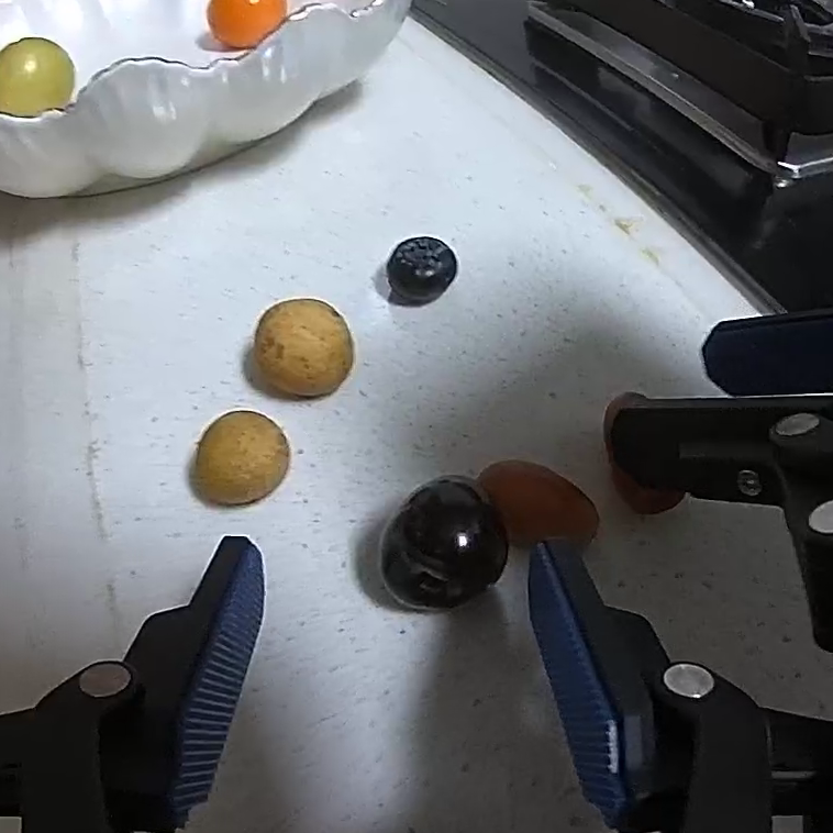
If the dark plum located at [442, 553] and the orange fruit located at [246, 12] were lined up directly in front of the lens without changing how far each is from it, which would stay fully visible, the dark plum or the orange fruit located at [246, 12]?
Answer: The dark plum.
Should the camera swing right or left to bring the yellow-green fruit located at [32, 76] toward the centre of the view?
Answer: Left.
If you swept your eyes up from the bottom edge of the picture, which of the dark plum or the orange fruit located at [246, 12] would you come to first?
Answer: The dark plum.
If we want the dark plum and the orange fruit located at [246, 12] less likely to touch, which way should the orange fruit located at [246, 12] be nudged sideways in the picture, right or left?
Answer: Left.
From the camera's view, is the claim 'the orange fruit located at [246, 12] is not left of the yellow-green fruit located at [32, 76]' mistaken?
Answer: No.
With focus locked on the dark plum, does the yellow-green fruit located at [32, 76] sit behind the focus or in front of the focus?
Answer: Behind the focus.
